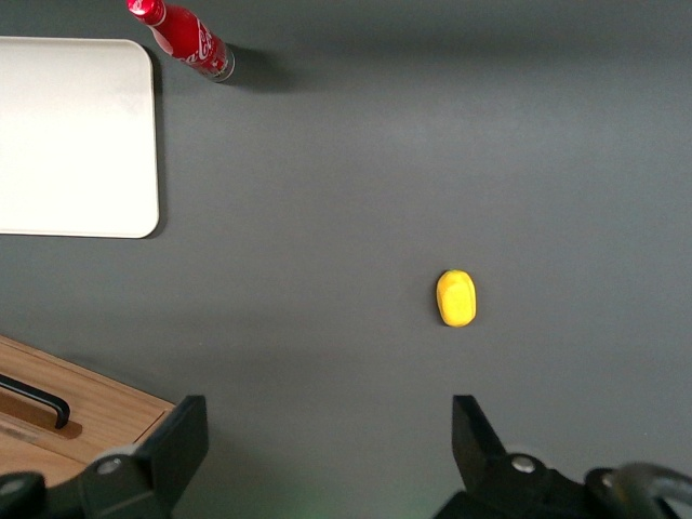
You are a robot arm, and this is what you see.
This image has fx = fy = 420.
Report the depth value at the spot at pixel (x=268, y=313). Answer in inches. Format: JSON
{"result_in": 24.1}
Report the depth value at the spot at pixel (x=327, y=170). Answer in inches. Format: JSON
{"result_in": 22.7}
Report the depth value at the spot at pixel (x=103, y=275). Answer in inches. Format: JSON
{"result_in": 24.1}
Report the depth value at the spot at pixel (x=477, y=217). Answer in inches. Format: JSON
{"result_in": 22.8}
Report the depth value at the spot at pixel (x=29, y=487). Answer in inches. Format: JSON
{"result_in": 3.6}
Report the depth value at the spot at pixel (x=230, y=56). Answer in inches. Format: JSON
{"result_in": 21.5}
